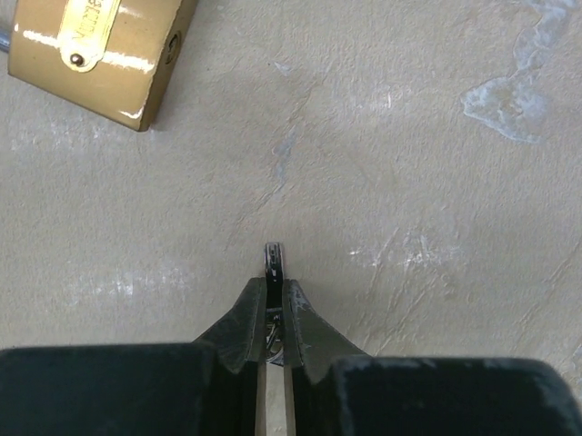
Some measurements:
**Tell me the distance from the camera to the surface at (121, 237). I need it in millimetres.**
148

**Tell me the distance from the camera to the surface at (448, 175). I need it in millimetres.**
145

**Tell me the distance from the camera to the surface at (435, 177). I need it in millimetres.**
145

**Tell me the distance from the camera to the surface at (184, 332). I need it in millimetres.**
157

